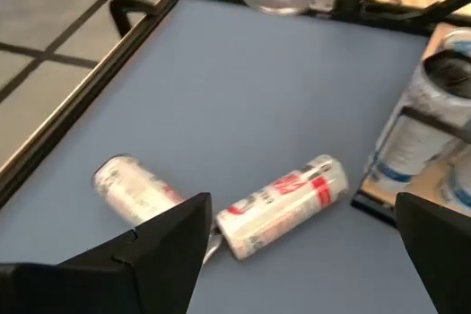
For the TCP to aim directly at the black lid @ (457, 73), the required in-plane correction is 5.1 inches right and 1.5 inches up.
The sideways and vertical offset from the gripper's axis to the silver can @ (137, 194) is 6.4 inches left and 3.6 inches down.
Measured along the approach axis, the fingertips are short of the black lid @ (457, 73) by 5.4 inches.
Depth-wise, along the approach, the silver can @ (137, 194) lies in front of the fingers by 7.2 inches.
